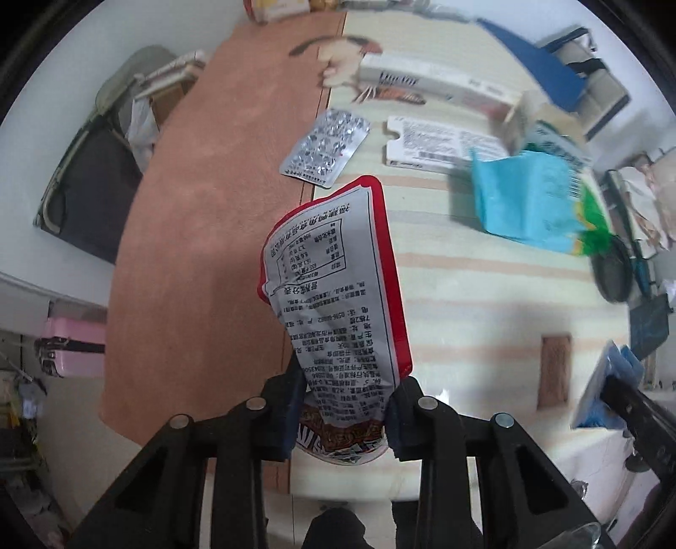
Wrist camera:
the point at column 453, row 349 distance from lens: 8 inches
depth to the red-edged snack wrapper near column 338, row 286: 4 inches
front-most of the point at column 498, row 209, the point at column 284, row 451: the point at column 284, row 451
larger camera distance the point at column 372, row 410 or the point at column 452, row 389: the point at column 452, row 389
distance camera to the point at column 487, row 176: 9 inches
the point at column 376, row 194 distance from lens: 4 inches
